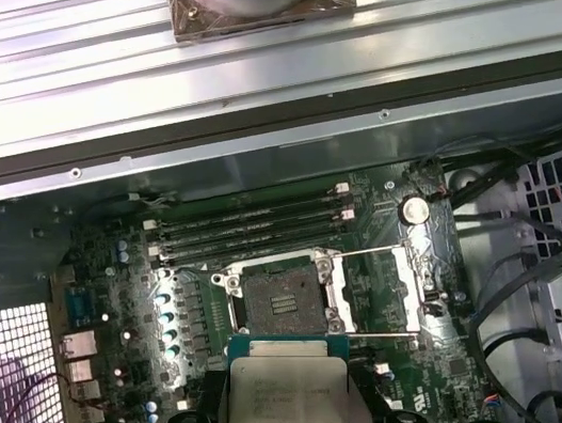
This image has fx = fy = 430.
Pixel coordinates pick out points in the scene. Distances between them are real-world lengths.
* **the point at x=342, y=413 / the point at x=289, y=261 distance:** 18 centimetres
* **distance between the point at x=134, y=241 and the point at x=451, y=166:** 26 centimetres
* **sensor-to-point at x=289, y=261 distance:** 33 centimetres
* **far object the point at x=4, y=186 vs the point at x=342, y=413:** the point at x=4, y=186
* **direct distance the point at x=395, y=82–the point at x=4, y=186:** 18 centimetres
